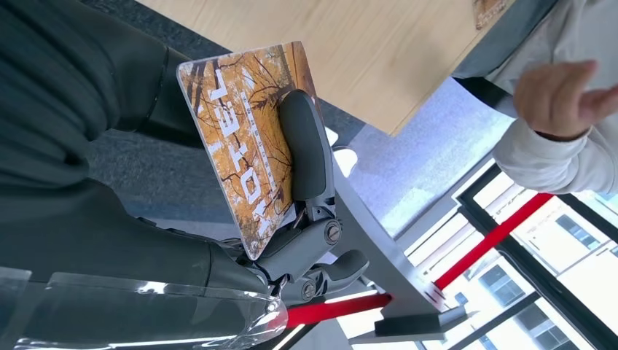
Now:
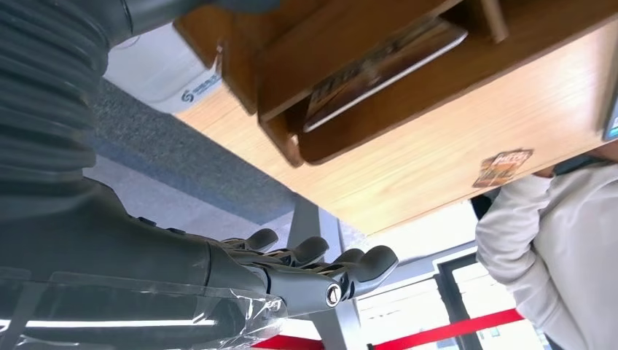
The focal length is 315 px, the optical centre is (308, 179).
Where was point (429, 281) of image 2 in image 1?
[456, 216]
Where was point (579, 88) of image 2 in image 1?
out of view
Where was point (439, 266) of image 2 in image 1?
[459, 199]
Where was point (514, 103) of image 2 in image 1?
out of view
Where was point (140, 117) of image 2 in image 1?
[123, 158]
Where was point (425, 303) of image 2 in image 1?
[462, 239]
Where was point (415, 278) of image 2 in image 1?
[443, 219]
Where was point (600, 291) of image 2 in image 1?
out of view
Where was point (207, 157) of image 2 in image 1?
[203, 174]
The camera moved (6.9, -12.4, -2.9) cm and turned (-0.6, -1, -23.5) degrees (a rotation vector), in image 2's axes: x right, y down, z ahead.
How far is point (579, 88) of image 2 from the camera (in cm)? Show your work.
In image 1: out of view, so can't triangulate
Depth by eye ≈ 34.7 cm
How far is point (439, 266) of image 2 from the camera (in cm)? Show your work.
In image 1: (459, 199)
Lens distortion: small
With the camera's turn undone = (459, 199) rotated by (0.6, 1, 23.5) degrees = (445, 256)
Shift in y = 256 - 266 = -10 px
Pixels from centre = 256 - 179 = 77 px
Depth = (focal length × move down - pixels from centre × move ahead) / shift = (315 × (-12.4) - 77 × (-2.9)) / (-10) = (-3906 - (-223.3)) / (-10) = -3682.7 / (-10) = 368.3 cm
